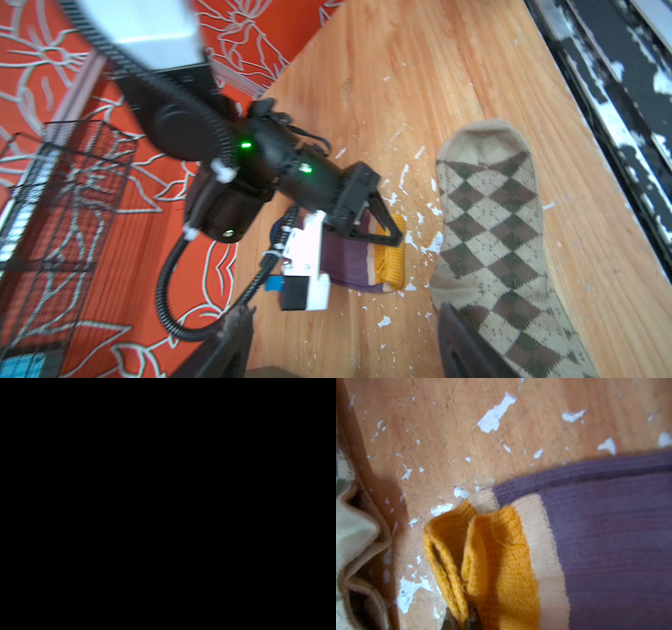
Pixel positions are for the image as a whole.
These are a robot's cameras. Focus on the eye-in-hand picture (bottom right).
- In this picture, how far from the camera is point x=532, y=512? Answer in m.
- Maybe 0.086 m.
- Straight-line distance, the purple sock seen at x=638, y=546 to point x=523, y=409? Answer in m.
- About 0.068 m.
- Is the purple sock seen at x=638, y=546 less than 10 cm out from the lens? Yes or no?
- Yes
